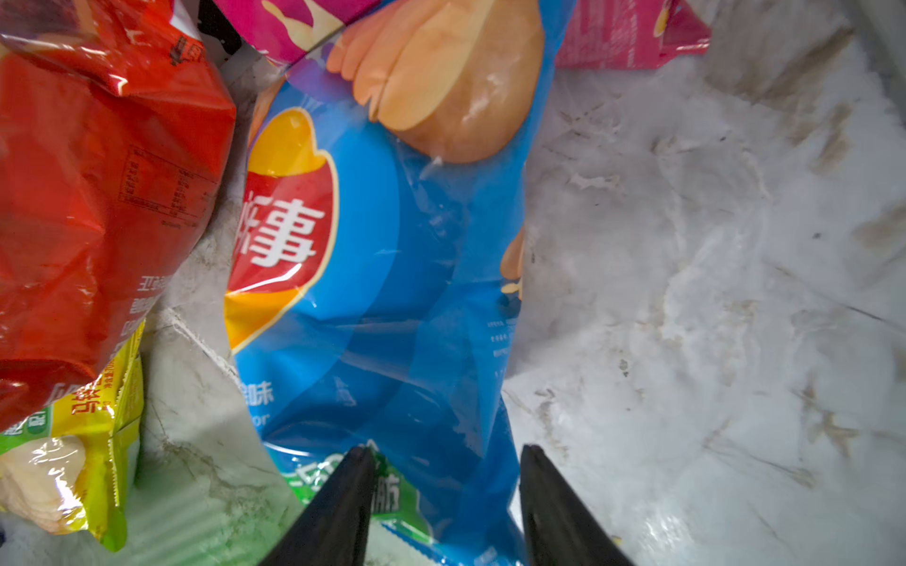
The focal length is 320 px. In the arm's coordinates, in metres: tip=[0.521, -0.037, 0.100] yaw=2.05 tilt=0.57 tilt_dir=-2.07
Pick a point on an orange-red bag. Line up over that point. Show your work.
Orange-red bag: at (97, 195)
Going straight down, the gripper lands at: (448, 462)
Error right in the image: about -0.157 m
Error up in the image: about 0.084 m
Image right, in the arm's axes = (cos(yaw), sin(yaw)) = (cos(2.05), sin(2.05)) = (-0.461, 0.887)
Image up, in the arm's axes = (-sin(yaw), cos(yaw)) = (-0.887, -0.461)
Move = error right * image right + error up * image up = -0.157 * (-0.461, 0.887) + 0.084 * (-0.887, -0.461) = (-0.002, -0.178) m
New position = tip + move = (0.521, -0.037) + (-0.002, -0.178) = (0.519, -0.215) m
Length of the move = sqrt((-0.002)^2 + (-0.178)^2) = 0.178 m
Already lined up (within 0.02 m)? 0.178 >= 0.02, so no
